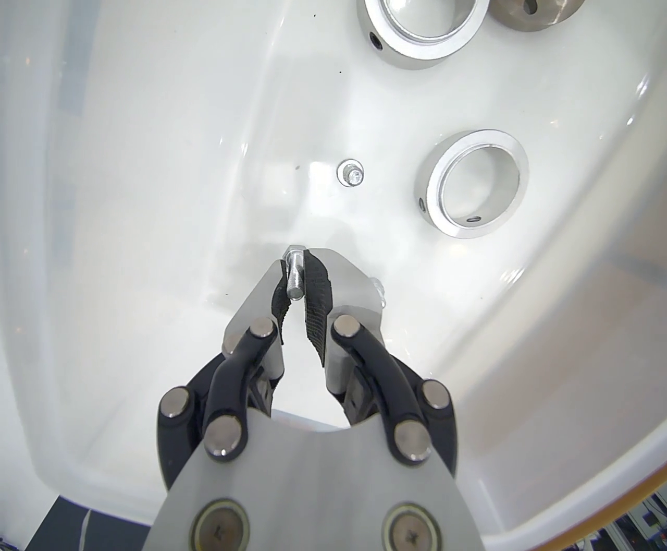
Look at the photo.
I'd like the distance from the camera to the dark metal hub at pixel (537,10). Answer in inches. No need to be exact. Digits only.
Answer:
3
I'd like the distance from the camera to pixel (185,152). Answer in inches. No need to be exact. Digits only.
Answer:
5
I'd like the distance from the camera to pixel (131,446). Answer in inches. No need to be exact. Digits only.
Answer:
9
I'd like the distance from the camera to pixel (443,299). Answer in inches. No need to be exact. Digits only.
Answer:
6
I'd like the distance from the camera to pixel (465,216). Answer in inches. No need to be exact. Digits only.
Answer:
5
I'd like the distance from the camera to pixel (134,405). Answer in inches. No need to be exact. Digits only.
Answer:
8
